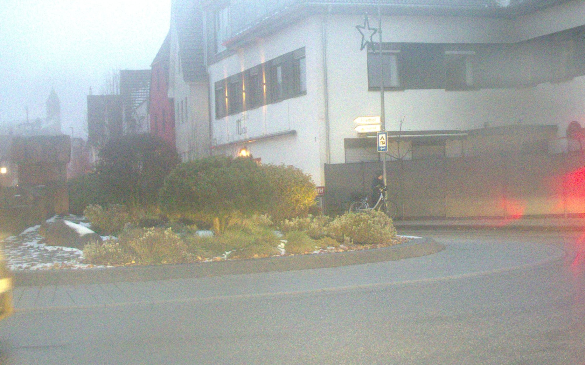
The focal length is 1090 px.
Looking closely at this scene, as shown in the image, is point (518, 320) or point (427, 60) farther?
point (427, 60)

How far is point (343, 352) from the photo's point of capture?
340 inches

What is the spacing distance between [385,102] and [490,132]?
14.5 feet

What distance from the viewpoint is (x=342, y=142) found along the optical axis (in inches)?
1509

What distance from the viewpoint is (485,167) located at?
33824 mm

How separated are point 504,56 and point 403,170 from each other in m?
7.77

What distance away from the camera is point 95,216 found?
672 inches

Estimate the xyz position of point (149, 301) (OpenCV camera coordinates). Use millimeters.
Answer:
(-1510, 1257, 11533)

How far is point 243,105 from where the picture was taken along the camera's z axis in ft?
160

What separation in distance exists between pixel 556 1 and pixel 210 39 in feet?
82.4

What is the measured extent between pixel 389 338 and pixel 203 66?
4894 cm

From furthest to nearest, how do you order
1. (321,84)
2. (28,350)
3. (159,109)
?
1. (159,109)
2. (321,84)
3. (28,350)

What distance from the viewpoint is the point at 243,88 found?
48.8 m

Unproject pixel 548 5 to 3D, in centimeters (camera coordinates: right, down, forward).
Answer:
(901, -619, 3834)

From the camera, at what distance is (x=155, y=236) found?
46.0 ft

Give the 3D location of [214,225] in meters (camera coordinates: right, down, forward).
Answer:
(-1.33, 0.72, 18.57)

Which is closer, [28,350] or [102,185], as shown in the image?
[28,350]

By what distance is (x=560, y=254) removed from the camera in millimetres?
17608

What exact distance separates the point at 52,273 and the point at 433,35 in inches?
1106

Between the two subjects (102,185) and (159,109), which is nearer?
(102,185)

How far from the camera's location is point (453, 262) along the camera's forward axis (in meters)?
15.7

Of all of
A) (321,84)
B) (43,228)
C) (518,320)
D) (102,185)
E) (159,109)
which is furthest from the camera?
(159,109)

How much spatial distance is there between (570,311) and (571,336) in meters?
1.36
